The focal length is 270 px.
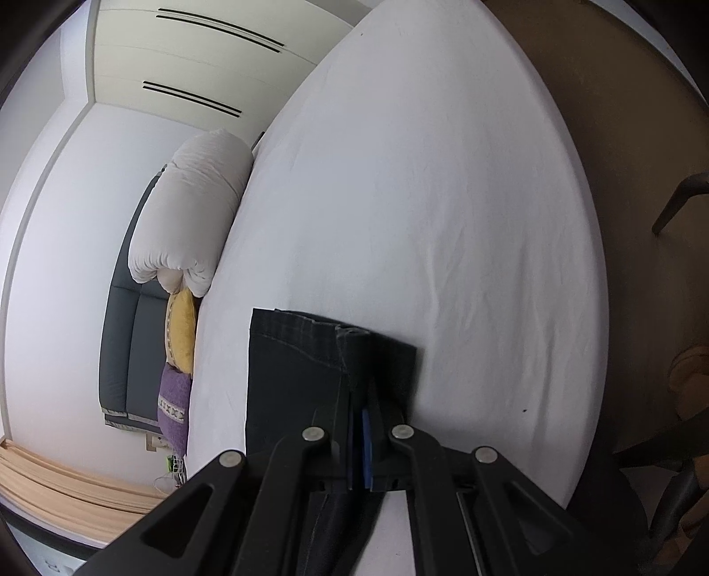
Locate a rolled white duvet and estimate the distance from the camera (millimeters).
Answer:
(195, 213), 719 millimeters

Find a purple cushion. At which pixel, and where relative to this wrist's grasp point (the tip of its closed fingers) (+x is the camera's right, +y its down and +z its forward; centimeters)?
(173, 403), offset (-84.0, 41.3, 85.7)

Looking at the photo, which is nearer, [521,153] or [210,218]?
[521,153]

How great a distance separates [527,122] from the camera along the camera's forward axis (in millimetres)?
111

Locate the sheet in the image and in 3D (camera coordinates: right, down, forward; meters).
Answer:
[421,200], at (0.042, -0.068, 0.162)

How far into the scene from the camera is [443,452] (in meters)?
0.07

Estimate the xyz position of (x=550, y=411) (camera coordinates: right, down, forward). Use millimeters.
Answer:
(78, 43, 83)

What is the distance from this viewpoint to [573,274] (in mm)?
87

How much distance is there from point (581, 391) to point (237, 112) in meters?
2.69

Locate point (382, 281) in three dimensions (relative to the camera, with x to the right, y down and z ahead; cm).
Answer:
(1.7, -1.6, 17.3)

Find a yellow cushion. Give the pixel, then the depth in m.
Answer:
[182, 328], 1.043 m

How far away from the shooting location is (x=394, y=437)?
0.269 feet

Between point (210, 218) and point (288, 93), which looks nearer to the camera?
point (210, 218)

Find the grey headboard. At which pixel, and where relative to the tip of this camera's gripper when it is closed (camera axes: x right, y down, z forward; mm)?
[129, 355], offset (-1595, 308, 1265)

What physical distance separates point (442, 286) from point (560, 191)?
0.08m

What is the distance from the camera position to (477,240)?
0.416ft

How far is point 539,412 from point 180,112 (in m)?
2.87

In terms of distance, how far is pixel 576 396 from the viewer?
3.00 inches

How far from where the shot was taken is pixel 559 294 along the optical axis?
0.299 ft

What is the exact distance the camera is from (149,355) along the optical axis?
1.49m

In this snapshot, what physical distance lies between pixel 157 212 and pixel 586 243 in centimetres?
101.8

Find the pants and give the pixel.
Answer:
(293, 377)

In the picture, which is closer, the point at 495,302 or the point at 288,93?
the point at 495,302
